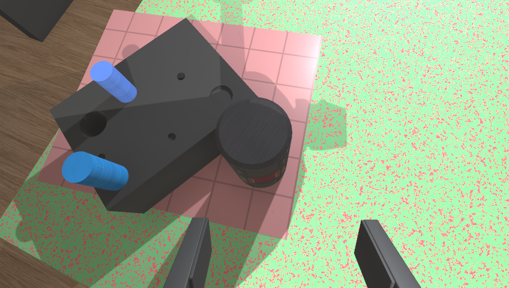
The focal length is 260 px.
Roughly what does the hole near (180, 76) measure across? Approx. 0.010 m
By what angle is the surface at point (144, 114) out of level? Approx. 0°
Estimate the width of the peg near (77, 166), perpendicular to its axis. Approx. 0.026 m
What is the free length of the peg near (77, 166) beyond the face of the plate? Approx. 0.054 m
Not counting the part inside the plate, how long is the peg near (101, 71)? Approx. 0.046 m
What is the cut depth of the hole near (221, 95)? Approx. 0.003 m
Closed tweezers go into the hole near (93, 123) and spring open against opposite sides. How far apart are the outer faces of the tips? Approx. 0.031 m
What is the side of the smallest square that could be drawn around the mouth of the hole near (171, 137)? Approx. 0.009 m
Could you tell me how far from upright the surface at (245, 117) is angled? Approx. 90°
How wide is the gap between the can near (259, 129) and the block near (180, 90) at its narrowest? Approx. 0.009 m
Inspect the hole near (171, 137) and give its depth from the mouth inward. Approx. 0.004 m
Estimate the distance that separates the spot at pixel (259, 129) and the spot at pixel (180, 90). Approx. 0.120 m
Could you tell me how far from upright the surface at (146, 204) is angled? Approx. 0°
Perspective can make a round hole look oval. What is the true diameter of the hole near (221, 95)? Approx. 0.025 m
